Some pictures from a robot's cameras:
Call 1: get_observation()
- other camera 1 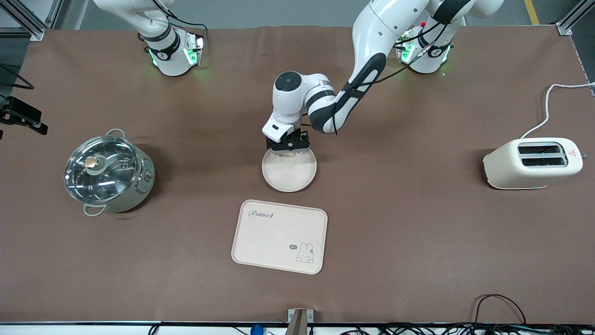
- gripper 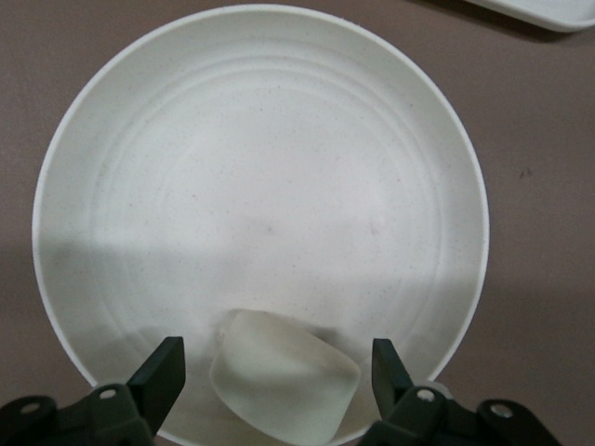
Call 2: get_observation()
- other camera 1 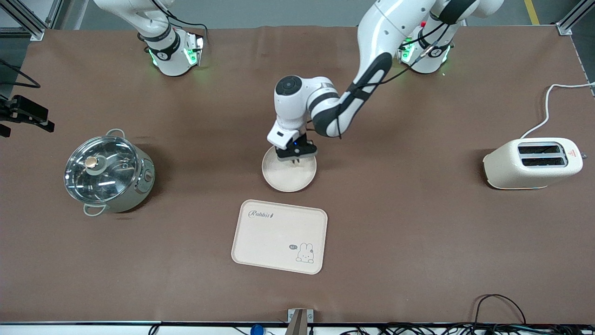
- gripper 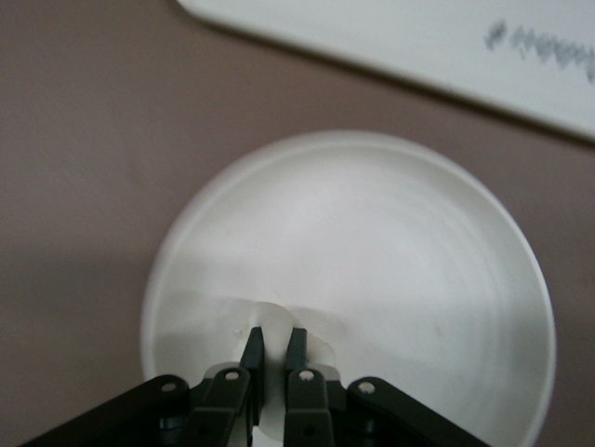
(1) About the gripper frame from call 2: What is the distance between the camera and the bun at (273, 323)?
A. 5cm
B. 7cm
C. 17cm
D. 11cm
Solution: C
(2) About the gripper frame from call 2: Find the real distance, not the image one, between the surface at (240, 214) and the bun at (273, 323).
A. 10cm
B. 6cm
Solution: B
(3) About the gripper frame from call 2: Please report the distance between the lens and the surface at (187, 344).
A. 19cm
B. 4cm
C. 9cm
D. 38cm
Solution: A
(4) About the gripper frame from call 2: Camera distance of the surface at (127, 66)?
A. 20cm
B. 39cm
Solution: A
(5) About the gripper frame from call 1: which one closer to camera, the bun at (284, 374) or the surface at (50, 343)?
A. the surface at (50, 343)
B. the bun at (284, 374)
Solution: B
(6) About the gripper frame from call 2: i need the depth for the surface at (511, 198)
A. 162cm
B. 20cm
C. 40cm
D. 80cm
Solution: B
